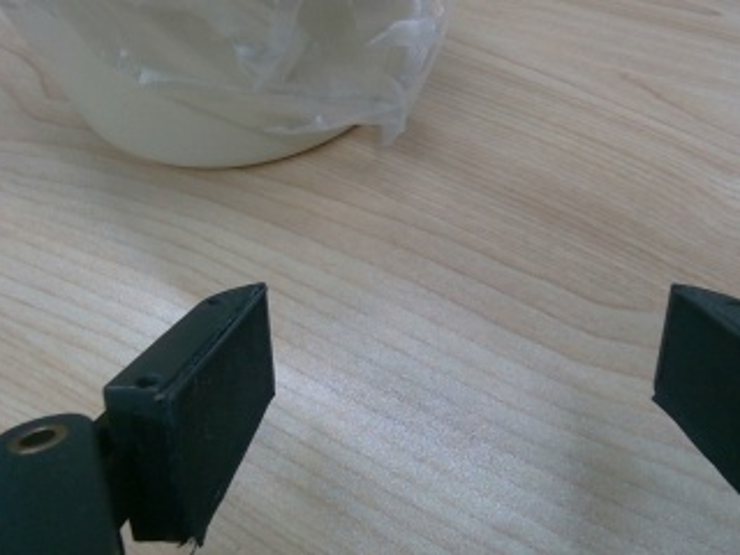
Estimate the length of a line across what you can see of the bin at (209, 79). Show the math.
Actual size ~ 10.8 cm
Edges: (61, 84), (422, 84)
Size in pixels = 422 - 61 = 361 px
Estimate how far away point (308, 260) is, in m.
0.149
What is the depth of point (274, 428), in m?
0.124
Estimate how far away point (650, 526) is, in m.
0.111
